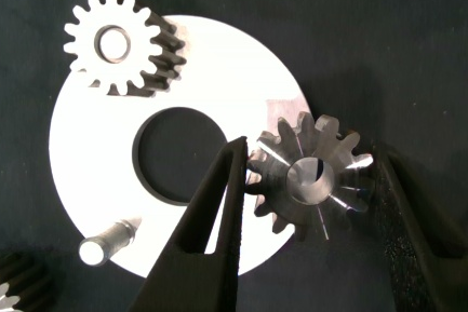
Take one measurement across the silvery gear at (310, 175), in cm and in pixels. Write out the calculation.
True span ≈ 3.8 cm
Endpoints: (310, 114), (310, 230)
Apparent span = 230 - 114 = 116 px
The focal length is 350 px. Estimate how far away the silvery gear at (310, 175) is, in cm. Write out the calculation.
Depth = focal length × true span / apparent span = 350 × 3.8 / 116 = 11.5 cm
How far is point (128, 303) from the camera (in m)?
0.196
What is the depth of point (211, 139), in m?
0.179
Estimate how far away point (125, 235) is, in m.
0.175
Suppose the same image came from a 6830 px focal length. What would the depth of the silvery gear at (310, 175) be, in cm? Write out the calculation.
Depth = focal length × true span / apparent span = 6830 × 3.8 / 116 = 223.7 cm
